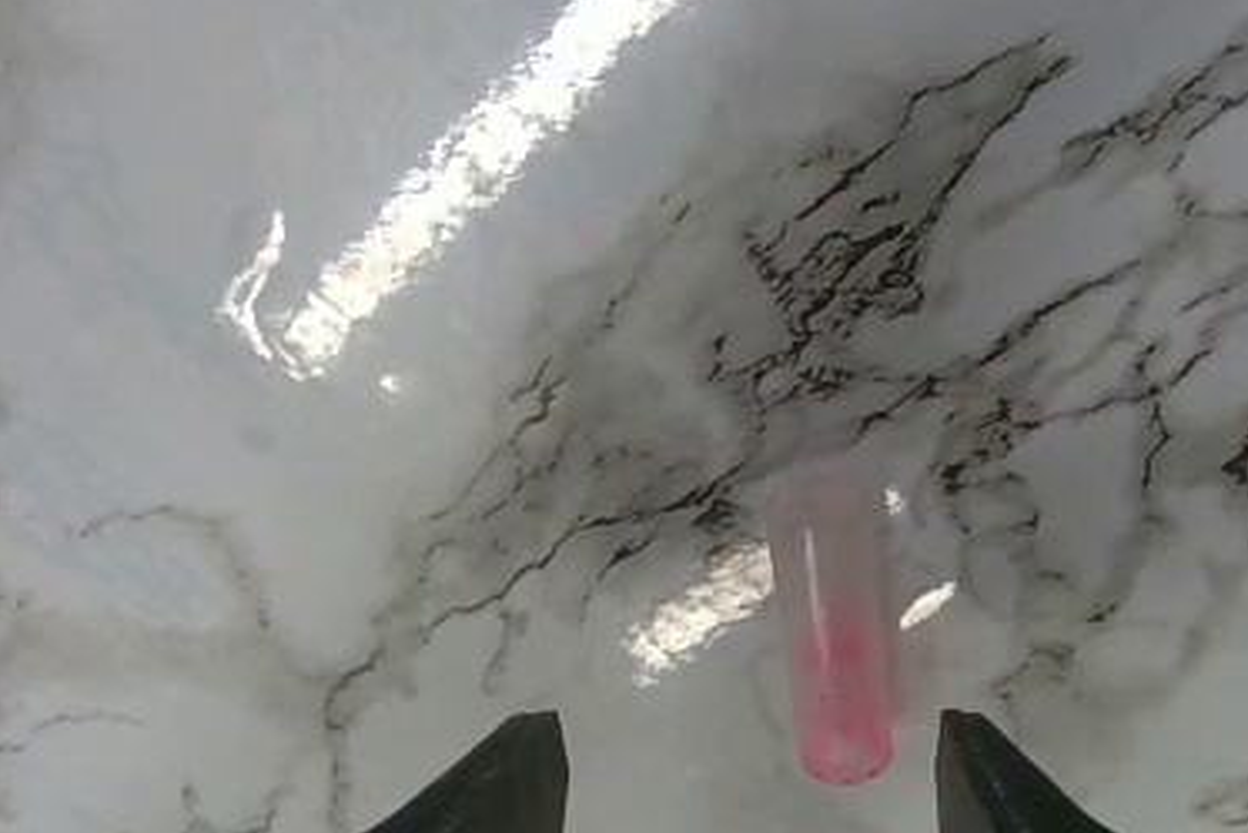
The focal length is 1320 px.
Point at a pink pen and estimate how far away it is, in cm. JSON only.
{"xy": [828, 520], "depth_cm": 16.3}
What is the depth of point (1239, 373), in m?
0.145
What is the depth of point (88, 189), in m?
0.156
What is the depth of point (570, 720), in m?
0.186
